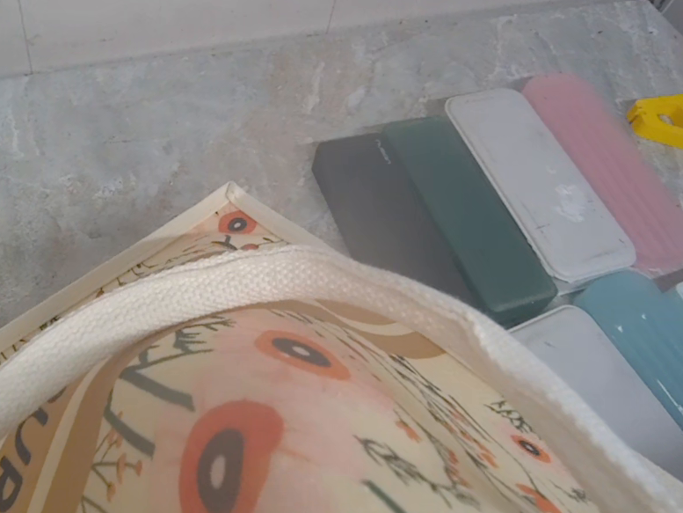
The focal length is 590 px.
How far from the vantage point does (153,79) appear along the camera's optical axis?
55.2cm

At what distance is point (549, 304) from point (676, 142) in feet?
0.89

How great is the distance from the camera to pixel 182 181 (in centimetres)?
49.8

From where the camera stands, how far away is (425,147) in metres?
0.56

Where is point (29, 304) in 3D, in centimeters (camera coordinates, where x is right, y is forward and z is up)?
(-23.2, 39.9, -3.3)

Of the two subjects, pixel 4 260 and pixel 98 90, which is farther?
pixel 98 90

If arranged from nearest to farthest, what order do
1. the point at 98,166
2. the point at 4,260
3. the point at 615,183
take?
the point at 4,260 → the point at 98,166 → the point at 615,183

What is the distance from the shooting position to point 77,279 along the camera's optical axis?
42.0 centimetres

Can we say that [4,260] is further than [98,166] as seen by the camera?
No

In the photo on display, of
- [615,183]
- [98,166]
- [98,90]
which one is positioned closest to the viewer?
[98,166]

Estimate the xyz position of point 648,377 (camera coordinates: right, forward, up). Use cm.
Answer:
(22.8, 50.9, -8.9)

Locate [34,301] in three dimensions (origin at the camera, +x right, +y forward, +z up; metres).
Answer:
(-0.228, 0.401, -0.031)

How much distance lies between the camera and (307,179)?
21.19 inches

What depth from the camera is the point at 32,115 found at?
0.49 m

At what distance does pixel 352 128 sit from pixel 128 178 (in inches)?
8.68

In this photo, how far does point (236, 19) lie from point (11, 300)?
360 mm

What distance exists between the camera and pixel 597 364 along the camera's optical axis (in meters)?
0.50

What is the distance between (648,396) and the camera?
0.50m

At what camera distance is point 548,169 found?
1.904 ft

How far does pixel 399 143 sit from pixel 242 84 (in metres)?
0.16

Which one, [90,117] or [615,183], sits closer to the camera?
[90,117]

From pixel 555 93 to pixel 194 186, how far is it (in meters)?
0.37

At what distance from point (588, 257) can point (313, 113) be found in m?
0.27
